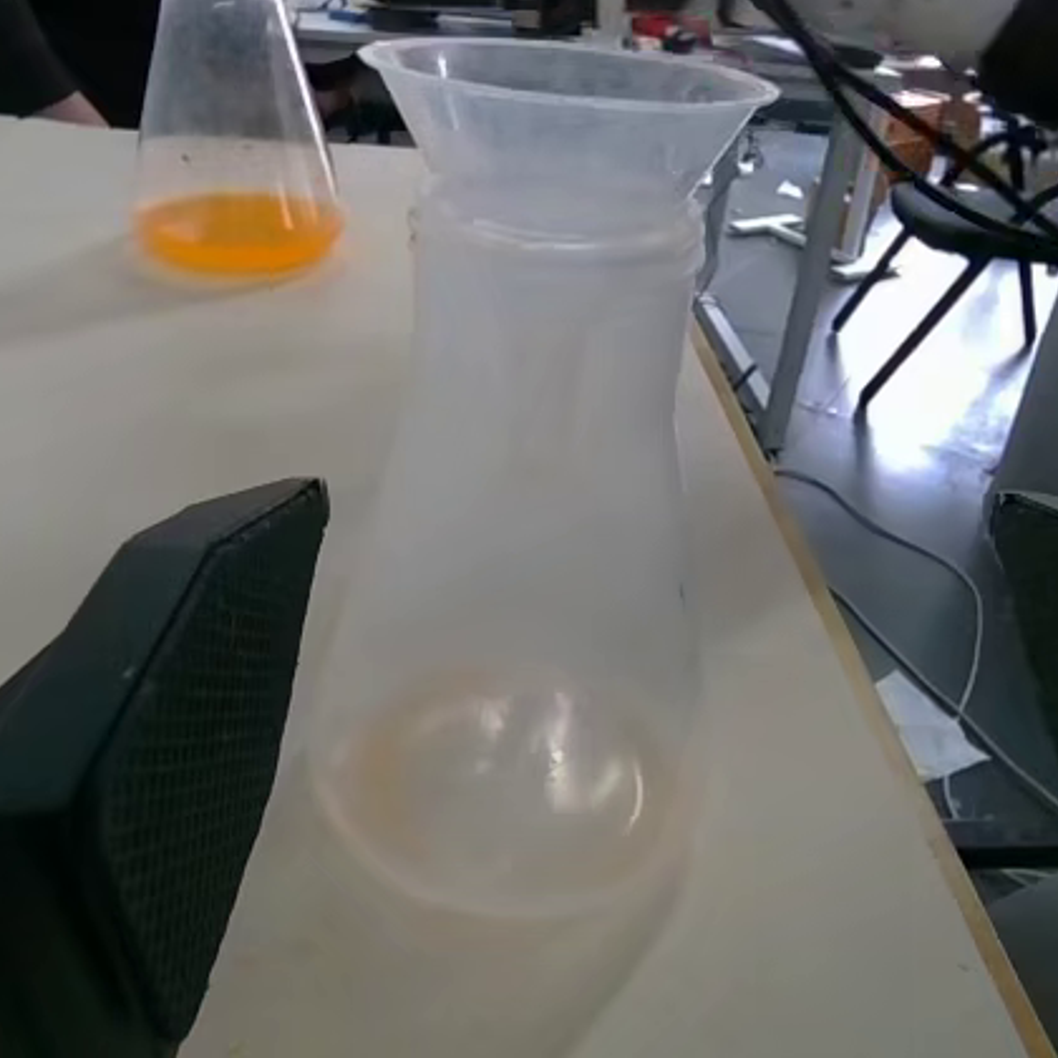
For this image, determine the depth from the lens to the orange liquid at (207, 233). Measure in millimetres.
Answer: 405 mm
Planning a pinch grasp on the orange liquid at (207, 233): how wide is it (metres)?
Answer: 0.034 m
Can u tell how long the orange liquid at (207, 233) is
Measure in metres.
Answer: 0.081 m
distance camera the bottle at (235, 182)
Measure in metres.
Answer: 0.396 m
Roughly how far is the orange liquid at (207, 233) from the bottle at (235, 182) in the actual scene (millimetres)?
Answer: 25 mm
